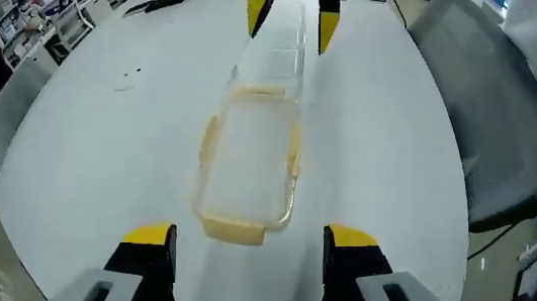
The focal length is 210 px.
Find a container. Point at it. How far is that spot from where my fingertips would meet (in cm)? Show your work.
Where the fingertips would meet: at (246, 211), depth ≈ 12.4 cm
Container: at (250, 148), depth ≈ 25.7 cm
Ahead = object depth - fingertip depth = 25.7 - 12.4 = 13.3 cm
Right of the fingertips ≈ 0.2 cm
Down from the fingertips ≈ -2.6 cm
Straight-line distance = √(ahead² + right² + down²) = √(13.3² + 0.2² + (-2.6)²) = 13.6 cm
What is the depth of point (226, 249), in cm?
19.5
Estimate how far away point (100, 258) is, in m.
0.20
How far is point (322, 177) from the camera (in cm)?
22.3
